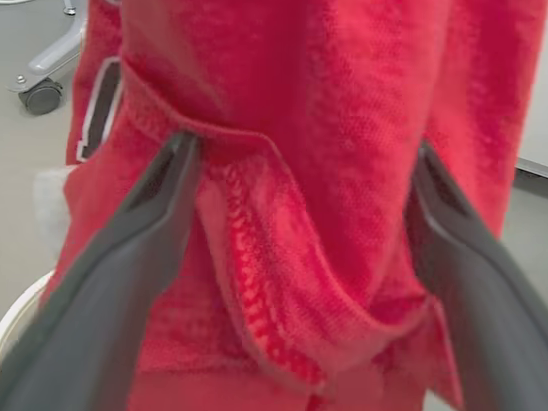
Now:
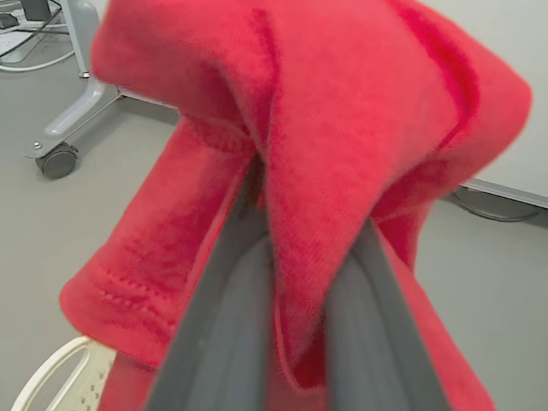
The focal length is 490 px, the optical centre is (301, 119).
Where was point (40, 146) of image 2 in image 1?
[24, 80]
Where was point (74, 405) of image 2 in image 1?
hidden
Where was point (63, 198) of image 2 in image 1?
[46, 133]
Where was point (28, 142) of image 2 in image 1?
[12, 76]
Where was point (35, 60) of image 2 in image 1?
out of view
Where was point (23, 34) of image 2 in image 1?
out of view
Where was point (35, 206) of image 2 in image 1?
[18, 140]
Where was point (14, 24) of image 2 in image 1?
out of view
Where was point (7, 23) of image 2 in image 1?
out of view
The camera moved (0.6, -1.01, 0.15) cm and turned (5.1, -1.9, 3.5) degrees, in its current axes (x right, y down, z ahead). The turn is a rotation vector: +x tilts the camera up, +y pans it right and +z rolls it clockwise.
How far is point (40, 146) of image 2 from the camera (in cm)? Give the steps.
In image 1: (24, 80)
Lens distortion: small
Corrected for the turn = (24, 80) rotated by (-5.1, 1.9, -3.5) degrees = (45, 140)
Parallax in y = 140 − 146 = -6 px, too small to triangulate
Depth by eye ≈ 78.1 cm
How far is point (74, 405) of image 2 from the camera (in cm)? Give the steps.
In image 1: hidden, so can't triangulate
Depth by eye ≈ 43.1 cm
